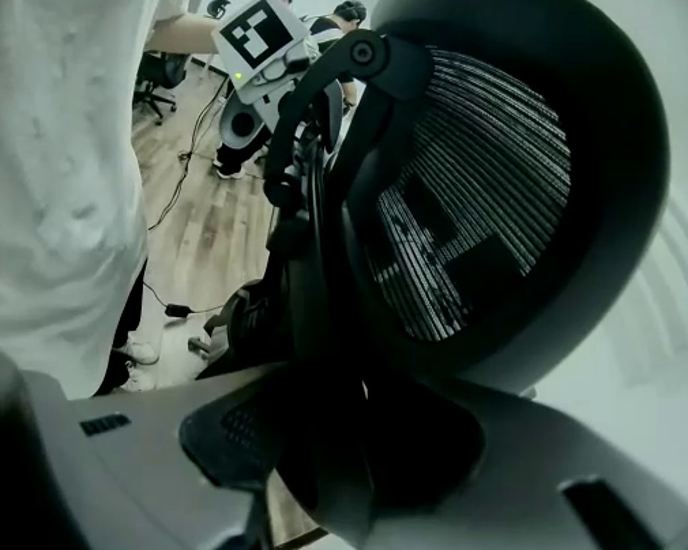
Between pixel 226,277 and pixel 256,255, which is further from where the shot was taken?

Pixel 256,255 is deeper.

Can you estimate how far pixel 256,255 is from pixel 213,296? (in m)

I'd say 0.435 m.

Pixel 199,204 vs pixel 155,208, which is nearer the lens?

Pixel 155,208 is closest.

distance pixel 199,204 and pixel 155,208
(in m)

Best guess: 0.307 m.

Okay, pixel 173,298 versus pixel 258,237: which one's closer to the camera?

Pixel 173,298.

